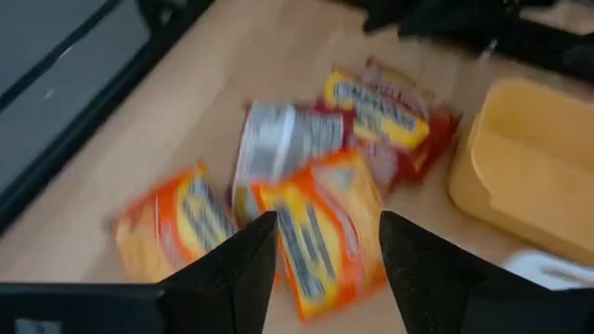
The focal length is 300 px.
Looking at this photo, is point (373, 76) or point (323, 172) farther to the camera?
point (373, 76)

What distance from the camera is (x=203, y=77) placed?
410 millimetres

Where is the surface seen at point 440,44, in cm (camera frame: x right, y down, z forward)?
(21.2, -19.0, 45.0)

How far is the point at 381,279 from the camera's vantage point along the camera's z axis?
0.277 meters

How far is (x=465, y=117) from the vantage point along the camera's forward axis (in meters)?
0.391

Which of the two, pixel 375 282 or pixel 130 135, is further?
pixel 130 135

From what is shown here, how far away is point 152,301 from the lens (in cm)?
3.6

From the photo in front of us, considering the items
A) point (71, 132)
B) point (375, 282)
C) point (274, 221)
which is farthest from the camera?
point (71, 132)

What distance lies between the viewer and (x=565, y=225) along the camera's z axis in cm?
32.6

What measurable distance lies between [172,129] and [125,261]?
0.163 meters

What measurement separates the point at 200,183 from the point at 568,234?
0.397 meters

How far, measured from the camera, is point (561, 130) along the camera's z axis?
33.0cm

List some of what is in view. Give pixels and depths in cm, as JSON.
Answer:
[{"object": "orange tray", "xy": [529, 159], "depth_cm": 35.6}, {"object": "orange packet", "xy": [319, 236], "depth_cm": 27.1}]

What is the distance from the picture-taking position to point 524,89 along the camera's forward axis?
12.38 inches

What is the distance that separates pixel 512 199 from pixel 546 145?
0.263ft

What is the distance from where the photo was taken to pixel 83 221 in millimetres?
330

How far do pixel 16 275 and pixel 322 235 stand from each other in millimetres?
314

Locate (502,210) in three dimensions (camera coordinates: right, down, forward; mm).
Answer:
(195, 39, 286)
